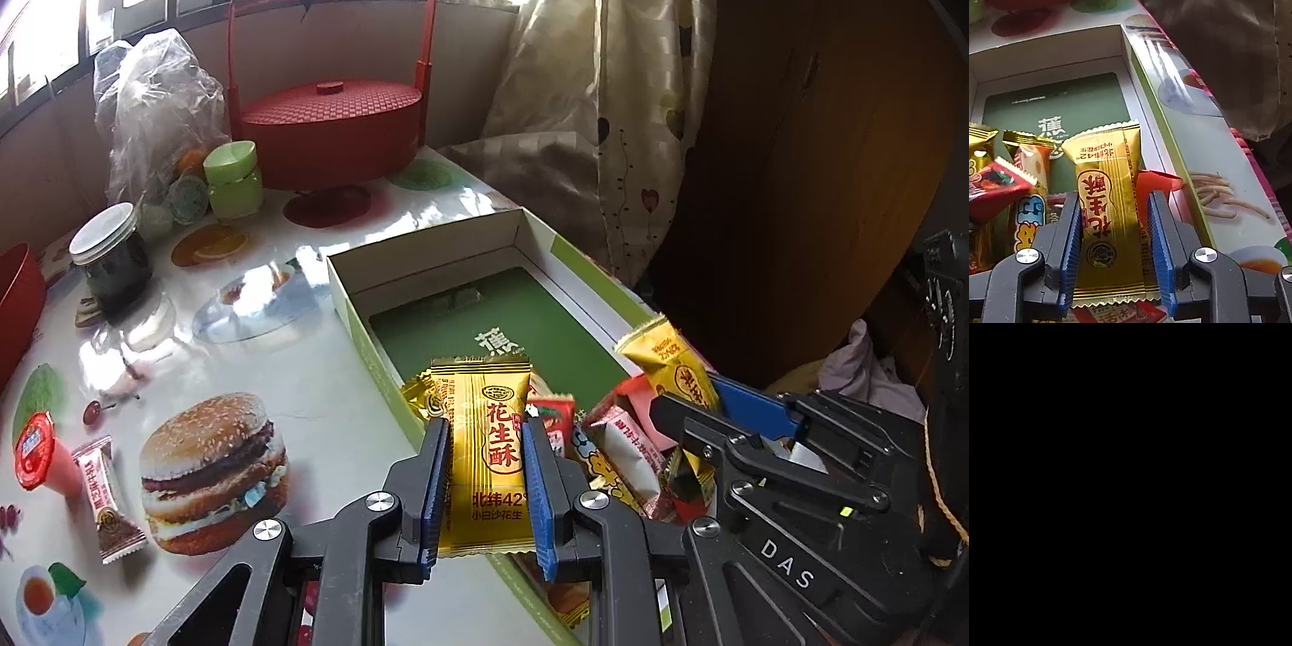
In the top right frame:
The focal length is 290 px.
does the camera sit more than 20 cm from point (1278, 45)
Yes
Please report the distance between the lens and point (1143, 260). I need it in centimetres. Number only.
11.3
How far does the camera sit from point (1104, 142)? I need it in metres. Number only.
0.131
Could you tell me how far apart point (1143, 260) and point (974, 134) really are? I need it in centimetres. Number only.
10.9
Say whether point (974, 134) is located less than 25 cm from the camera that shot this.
Yes
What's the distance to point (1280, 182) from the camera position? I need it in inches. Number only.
22.8
